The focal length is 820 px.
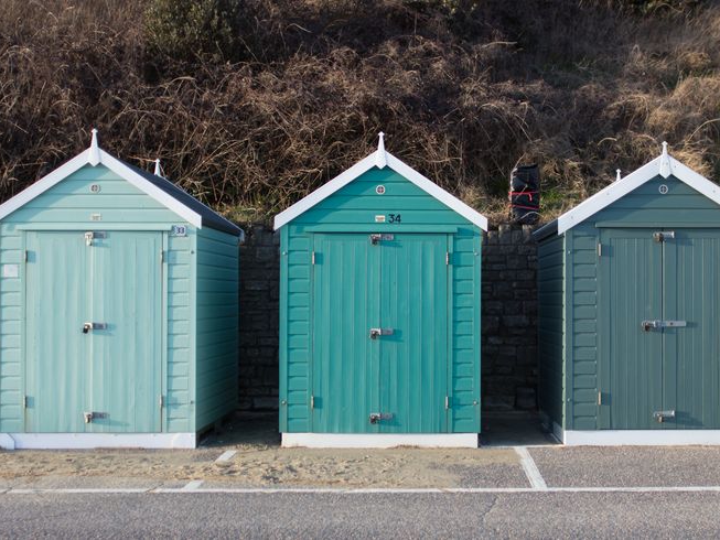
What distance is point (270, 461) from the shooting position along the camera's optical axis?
780 centimetres

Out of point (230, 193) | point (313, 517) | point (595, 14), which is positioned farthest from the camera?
point (595, 14)

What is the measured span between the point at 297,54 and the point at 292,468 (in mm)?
8748

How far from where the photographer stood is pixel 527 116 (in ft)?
46.0

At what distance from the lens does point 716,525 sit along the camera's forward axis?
5.60 meters

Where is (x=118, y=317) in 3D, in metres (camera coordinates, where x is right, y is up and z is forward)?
(-2.43, -0.48, 8.32)

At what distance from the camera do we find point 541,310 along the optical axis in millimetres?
9638

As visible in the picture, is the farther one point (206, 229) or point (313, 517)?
point (206, 229)

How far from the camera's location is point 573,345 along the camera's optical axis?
8333 mm

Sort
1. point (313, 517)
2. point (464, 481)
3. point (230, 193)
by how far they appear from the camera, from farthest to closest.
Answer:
point (230, 193) → point (464, 481) → point (313, 517)

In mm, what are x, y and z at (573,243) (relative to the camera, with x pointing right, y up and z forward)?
(2170, 274, 8341)

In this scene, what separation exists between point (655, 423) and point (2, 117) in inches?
430

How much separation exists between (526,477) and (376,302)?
91.4 inches

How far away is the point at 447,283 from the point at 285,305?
5.45 feet

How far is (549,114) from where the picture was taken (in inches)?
572

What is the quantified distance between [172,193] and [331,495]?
424cm

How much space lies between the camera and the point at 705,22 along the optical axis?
18.4 m

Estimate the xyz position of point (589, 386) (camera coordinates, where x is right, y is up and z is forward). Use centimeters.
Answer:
(232, -118, 833)

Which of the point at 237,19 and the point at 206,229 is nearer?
the point at 206,229

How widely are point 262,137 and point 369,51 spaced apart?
3000 mm

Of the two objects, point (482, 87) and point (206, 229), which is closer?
point (206, 229)

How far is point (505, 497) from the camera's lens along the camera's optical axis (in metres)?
6.45

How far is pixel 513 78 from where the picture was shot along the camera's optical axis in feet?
51.7
